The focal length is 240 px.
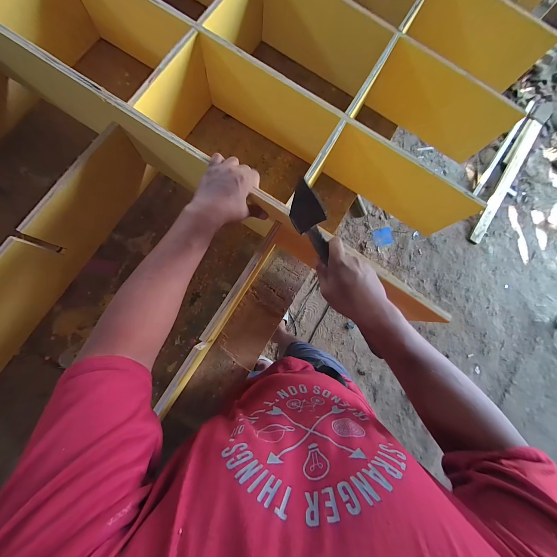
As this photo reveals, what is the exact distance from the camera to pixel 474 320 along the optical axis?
167.1 cm

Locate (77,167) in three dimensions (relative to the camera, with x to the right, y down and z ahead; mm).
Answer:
(-390, -216, 468)

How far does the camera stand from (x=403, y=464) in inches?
9.34

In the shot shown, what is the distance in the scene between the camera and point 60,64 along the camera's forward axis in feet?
1.384

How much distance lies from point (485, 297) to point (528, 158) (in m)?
1.247

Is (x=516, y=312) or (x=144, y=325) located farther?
(x=516, y=312)

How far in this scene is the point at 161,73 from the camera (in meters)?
0.512

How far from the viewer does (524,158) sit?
1.916 m

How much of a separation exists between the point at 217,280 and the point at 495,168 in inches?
95.30

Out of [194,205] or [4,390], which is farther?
[4,390]

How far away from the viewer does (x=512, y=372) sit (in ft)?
5.445

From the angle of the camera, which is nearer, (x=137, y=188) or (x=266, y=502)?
(x=266, y=502)

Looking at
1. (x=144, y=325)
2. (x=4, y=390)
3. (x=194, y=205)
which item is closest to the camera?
(x=144, y=325)

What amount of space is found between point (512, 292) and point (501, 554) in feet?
7.312

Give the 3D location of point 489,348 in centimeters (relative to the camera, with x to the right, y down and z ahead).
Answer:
(146.8, 49.0, 167.5)

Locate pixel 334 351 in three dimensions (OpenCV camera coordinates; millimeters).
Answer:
(364, 475, 1555)

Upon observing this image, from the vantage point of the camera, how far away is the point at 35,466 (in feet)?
0.653

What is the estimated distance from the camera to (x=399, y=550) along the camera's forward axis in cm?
16.8

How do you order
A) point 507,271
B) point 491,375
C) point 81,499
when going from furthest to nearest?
point 507,271
point 491,375
point 81,499

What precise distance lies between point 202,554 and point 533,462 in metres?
0.356

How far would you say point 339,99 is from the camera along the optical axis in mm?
810

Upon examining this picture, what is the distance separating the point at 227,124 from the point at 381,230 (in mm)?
1312

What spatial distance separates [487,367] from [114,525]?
219.1 centimetres
